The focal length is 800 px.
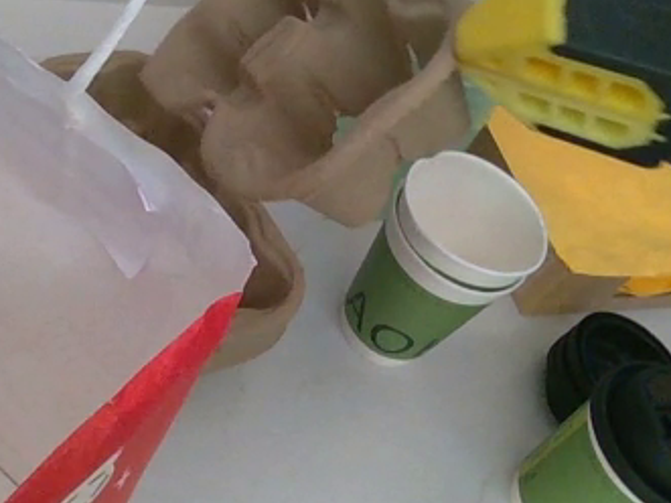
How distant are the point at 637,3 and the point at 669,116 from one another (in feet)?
0.11

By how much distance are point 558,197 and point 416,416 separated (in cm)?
22.3

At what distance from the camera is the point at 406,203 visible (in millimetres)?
436

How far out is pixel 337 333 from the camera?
0.53 m

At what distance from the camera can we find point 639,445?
0.41 metres

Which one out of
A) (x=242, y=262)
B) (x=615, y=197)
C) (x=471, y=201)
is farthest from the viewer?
(x=615, y=197)

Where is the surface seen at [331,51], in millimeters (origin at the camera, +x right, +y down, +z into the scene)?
(-2, -71, 285)

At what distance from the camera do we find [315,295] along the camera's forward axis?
539 millimetres

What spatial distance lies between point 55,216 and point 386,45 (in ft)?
0.41

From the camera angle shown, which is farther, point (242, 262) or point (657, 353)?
point (657, 353)

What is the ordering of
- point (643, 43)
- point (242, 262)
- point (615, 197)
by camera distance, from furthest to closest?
1. point (615, 197)
2. point (643, 43)
3. point (242, 262)

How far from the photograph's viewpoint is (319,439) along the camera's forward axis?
476mm

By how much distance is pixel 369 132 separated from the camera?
25.2 centimetres

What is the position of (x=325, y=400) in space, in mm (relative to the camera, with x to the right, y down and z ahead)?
(-7, 92, 493)

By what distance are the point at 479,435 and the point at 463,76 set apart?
317 millimetres

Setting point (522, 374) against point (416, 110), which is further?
point (522, 374)

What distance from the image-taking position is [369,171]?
265 mm

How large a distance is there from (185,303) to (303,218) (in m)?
0.35

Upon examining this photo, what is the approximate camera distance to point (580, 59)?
226mm

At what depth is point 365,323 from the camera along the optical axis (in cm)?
50.3

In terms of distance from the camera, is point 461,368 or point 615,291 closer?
point 461,368

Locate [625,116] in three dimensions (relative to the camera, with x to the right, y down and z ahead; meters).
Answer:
(0.082, -0.038, 0.238)

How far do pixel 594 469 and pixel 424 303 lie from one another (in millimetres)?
123
